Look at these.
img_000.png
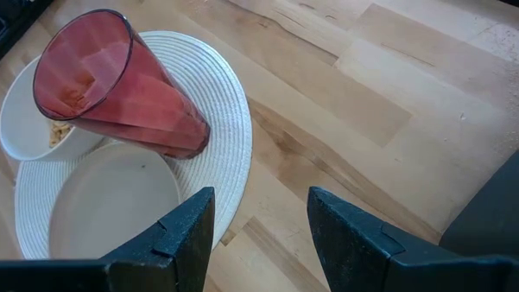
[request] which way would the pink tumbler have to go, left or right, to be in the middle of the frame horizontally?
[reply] Right.
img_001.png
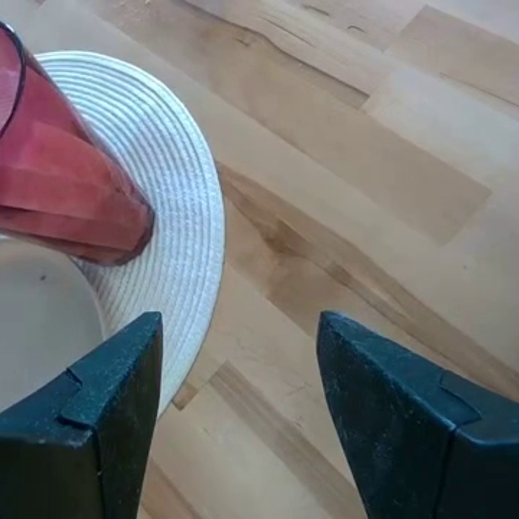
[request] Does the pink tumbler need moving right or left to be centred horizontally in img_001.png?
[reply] Right.
